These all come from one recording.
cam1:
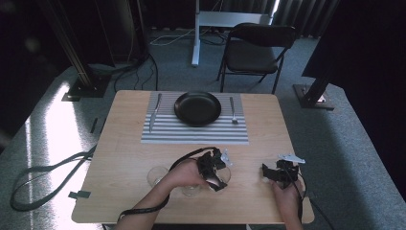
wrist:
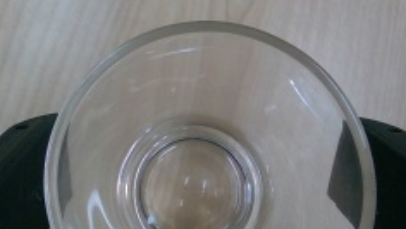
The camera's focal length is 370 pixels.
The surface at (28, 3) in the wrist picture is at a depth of 0.180 meters.
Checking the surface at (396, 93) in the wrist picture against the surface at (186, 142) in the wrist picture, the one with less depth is the surface at (186, 142) in the wrist picture.
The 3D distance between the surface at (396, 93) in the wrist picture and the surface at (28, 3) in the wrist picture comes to 0.186 meters.
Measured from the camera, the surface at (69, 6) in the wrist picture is 0.182 meters away.
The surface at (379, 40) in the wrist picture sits 0.196 meters from the camera.
